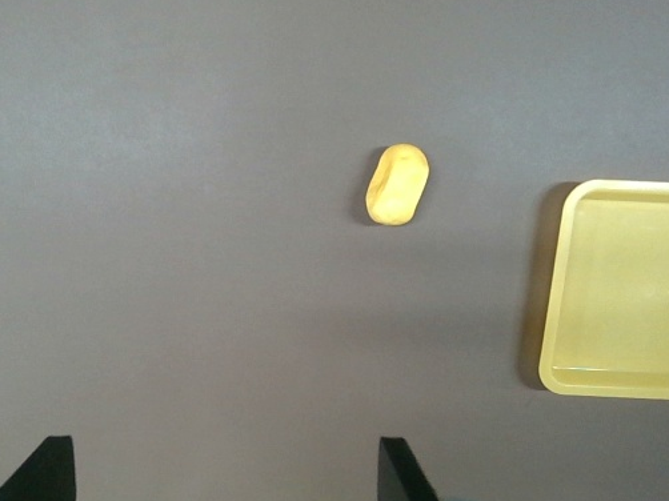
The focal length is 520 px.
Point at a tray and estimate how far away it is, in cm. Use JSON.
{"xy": [612, 333], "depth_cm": 63.4}
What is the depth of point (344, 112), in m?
0.607
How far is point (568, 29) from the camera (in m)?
0.578
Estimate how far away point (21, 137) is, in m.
0.627
